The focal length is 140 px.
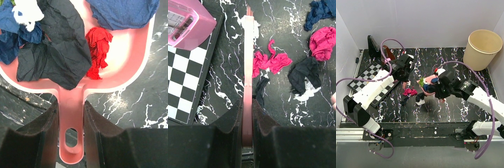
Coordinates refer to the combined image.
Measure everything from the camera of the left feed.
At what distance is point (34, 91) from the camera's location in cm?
12.3

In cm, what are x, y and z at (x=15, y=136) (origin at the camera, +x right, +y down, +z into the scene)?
(-2.0, 1.6, 3.9)

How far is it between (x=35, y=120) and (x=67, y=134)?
301mm

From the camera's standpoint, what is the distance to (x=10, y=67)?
0.124 meters

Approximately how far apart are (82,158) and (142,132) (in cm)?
12.5

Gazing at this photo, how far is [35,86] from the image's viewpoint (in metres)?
0.125

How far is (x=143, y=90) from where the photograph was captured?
1.051 feet

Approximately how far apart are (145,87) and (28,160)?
31.3 centimetres

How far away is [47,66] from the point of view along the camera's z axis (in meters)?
0.123

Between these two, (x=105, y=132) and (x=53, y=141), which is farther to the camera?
(x=53, y=141)

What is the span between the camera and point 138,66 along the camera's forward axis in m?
0.133

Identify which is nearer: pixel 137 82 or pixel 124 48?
pixel 124 48

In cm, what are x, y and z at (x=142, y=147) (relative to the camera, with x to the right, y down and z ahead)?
(1.4, 1.5, 3.3)

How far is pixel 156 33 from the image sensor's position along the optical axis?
291 mm

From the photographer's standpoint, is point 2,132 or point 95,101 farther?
point 95,101

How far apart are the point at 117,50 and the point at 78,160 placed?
0.122 metres

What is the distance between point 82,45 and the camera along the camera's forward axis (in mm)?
110
